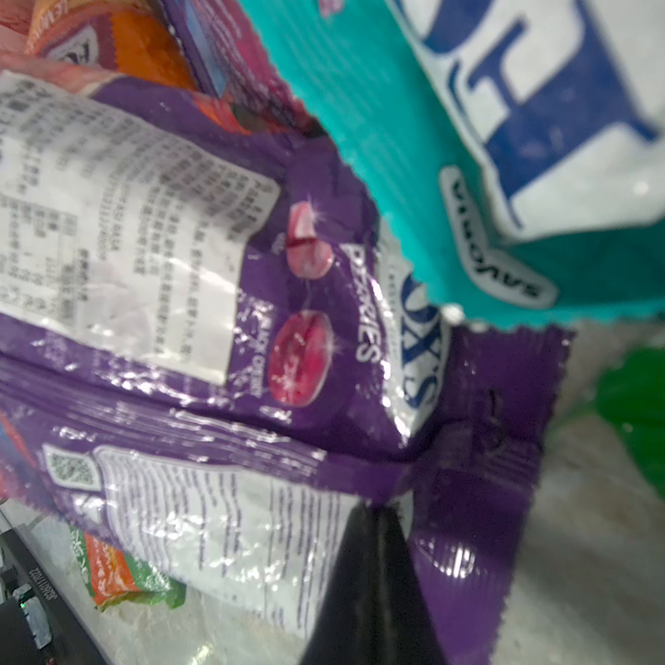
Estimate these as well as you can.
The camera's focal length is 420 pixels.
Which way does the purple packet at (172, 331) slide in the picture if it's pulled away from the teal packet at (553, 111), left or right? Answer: left
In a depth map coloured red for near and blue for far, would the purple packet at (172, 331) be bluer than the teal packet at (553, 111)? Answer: yes
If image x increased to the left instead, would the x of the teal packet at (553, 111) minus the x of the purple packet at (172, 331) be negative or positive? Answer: negative
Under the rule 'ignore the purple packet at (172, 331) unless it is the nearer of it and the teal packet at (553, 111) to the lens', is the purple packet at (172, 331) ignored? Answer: yes
